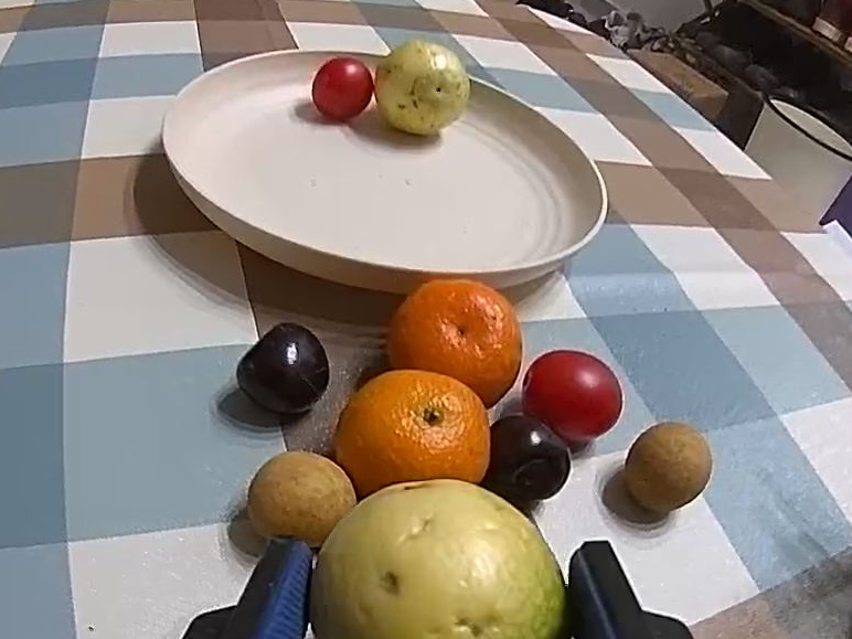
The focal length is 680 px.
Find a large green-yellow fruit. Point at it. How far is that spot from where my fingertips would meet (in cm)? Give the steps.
Where the fingertips would meet: pixel (438, 554), depth ≈ 13.1 cm
Large green-yellow fruit: pixel (436, 590), depth ≈ 10.2 cm
Forward = object depth - fingertip depth = 10.2 - 13.1 = -2.9 cm
Right of the fingertips ≈ 0.0 cm
Down from the fingertips ≈ -0.2 cm
Distance = √(forward² + right² + down²) = √((-2.9)² + 0.0² + (-0.2)²) = 2.9 cm
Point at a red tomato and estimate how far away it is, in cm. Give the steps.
Location: (571, 391)
Edge pixels: (531, 364), (614, 423)
Size in pixels = √((614 - 531)² + (423 - 364)²) = 102 px
Physical size ≈ 3.2 cm
Distance from the camera = focal length · physical size / size in pixels = 680 · 3.2 / 102 = 21.3 cm
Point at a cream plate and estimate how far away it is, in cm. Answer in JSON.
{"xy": [362, 202], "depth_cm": 28.1}
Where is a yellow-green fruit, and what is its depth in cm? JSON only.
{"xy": [417, 87], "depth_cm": 30.1}
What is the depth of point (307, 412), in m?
0.203
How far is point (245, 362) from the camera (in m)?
0.188
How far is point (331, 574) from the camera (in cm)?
11.0
